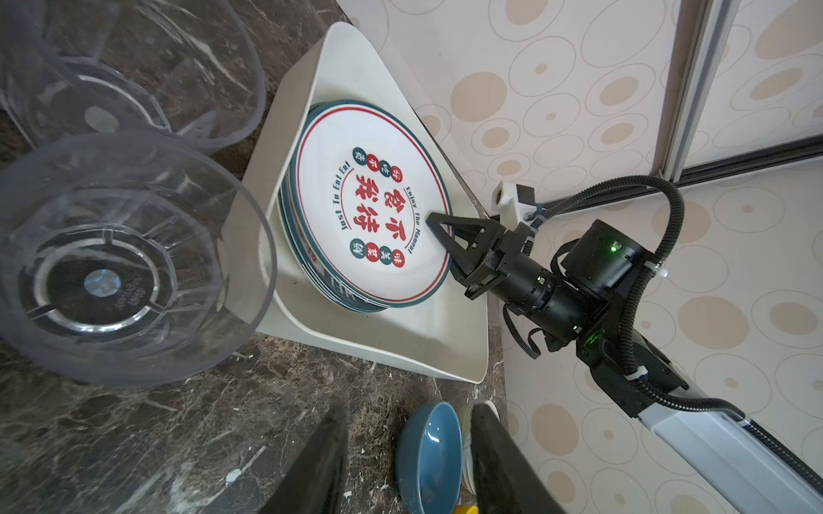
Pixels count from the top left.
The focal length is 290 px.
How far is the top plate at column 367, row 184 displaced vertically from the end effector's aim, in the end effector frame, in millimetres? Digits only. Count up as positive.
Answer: 16
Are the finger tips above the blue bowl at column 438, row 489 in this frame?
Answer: yes
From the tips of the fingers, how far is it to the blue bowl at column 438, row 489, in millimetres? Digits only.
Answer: 332
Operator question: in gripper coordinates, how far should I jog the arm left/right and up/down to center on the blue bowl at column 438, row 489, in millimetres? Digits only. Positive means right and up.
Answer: 40, -303
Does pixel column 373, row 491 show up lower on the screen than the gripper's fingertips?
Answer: yes
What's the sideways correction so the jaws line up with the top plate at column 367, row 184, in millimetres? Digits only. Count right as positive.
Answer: -39
